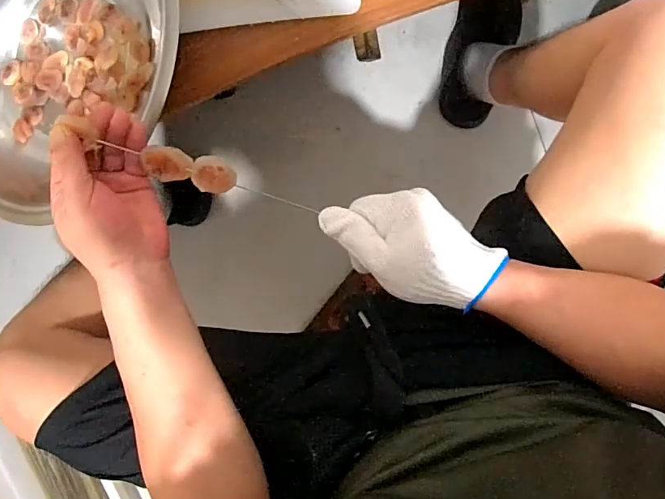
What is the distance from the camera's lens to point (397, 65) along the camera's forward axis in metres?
0.746

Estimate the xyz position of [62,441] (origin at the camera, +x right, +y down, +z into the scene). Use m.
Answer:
(-0.256, 0.181, 0.391)

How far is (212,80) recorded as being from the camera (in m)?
0.488

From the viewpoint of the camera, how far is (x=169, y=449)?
1.071 feet

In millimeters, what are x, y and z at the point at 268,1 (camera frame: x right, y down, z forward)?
(-71, -241, 449)

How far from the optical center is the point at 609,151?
335mm

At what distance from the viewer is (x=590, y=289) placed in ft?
1.096

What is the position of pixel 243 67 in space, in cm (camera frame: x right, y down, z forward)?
(-9.6, -18.3, 48.3)

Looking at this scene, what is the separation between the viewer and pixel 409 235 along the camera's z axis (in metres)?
0.365

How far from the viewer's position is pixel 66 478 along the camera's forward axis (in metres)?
0.896

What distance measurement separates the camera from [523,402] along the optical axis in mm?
332

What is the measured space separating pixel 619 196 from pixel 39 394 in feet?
1.720

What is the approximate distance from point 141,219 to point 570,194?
12.95 inches

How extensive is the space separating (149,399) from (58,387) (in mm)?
137

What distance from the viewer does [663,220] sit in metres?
0.326
